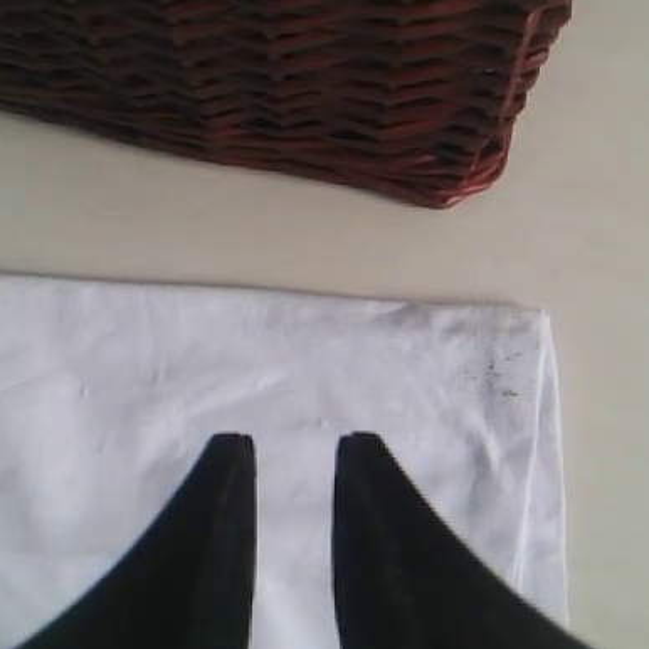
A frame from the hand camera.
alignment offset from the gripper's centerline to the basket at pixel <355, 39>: right 22 mm; up 46 mm
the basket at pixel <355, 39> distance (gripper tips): 195 mm
